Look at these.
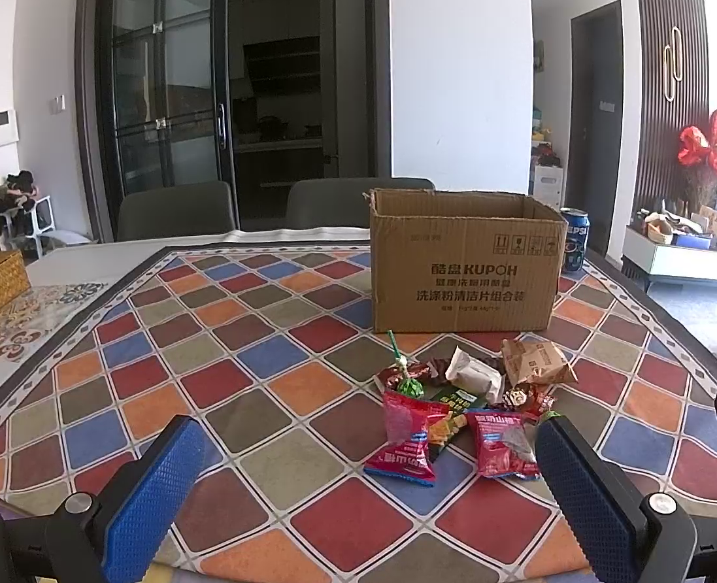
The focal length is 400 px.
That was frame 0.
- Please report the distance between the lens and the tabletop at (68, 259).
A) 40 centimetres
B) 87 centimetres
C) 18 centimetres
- B
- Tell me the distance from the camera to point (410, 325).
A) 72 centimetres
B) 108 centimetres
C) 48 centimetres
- C
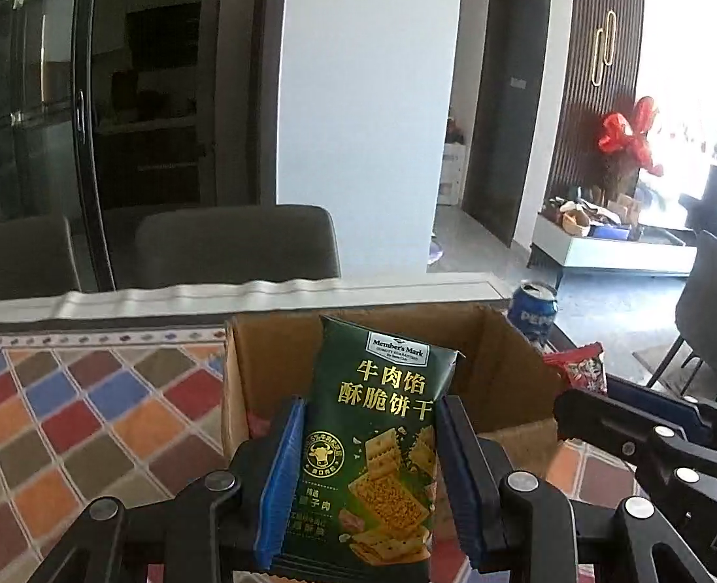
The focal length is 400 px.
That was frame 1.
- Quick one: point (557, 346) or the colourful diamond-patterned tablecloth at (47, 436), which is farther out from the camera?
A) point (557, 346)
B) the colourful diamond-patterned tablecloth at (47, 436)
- A
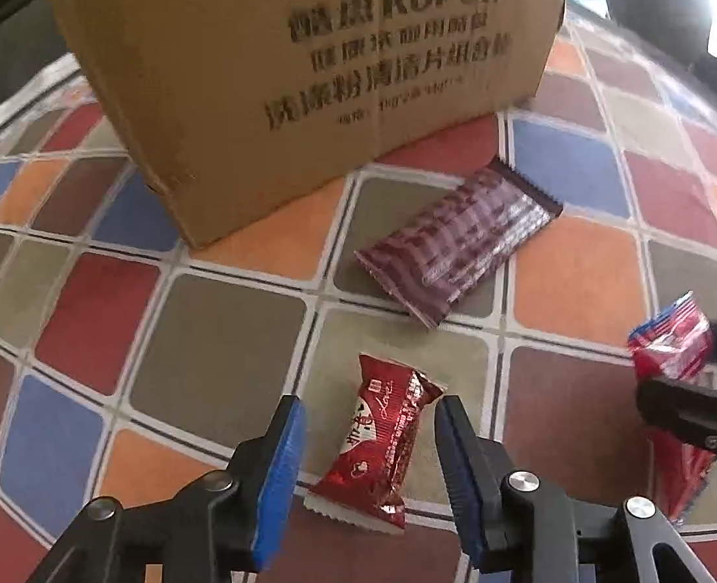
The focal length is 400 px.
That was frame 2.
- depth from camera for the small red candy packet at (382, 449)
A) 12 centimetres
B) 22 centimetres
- A
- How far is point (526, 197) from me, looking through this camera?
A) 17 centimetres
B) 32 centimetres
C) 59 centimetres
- A
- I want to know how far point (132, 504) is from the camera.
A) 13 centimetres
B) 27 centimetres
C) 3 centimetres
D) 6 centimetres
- A
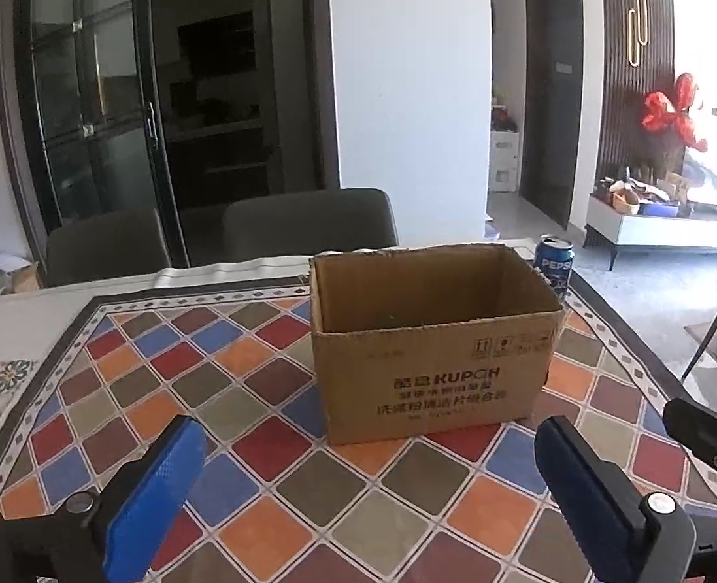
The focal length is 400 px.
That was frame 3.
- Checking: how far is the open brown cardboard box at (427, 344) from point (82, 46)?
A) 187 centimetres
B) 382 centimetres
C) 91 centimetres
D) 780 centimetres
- A
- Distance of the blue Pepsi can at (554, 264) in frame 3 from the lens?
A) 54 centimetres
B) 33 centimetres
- A
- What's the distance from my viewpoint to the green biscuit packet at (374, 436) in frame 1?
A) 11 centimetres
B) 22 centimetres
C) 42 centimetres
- A
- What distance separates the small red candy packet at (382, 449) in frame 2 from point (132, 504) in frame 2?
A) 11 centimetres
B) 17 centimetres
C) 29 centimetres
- A
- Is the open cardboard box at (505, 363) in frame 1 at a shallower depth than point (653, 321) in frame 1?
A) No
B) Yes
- B
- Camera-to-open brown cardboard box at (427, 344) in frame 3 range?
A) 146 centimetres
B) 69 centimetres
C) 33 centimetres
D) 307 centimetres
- C
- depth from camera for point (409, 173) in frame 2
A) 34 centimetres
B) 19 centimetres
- B
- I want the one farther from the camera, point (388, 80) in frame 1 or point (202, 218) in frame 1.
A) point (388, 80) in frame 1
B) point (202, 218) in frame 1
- A
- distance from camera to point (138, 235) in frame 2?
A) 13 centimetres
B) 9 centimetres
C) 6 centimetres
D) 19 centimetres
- D
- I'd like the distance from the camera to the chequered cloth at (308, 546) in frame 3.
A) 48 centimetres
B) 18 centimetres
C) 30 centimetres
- C
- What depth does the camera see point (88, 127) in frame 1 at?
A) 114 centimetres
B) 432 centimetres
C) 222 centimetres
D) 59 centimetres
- A
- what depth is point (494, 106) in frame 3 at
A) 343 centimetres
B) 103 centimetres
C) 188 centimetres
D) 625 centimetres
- A
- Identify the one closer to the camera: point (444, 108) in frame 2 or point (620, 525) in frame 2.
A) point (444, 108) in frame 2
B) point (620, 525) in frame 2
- B
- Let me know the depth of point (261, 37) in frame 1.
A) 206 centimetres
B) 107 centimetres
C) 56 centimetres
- B
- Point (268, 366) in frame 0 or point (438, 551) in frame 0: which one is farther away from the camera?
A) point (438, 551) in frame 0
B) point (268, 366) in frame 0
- B
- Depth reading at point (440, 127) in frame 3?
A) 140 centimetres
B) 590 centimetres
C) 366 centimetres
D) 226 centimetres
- A
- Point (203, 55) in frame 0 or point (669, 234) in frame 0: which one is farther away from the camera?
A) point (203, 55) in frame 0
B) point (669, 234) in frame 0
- B
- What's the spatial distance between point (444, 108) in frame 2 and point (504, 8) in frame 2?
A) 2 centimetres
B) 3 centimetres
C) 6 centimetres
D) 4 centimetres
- C
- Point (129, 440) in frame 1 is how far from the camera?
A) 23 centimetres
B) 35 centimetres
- B
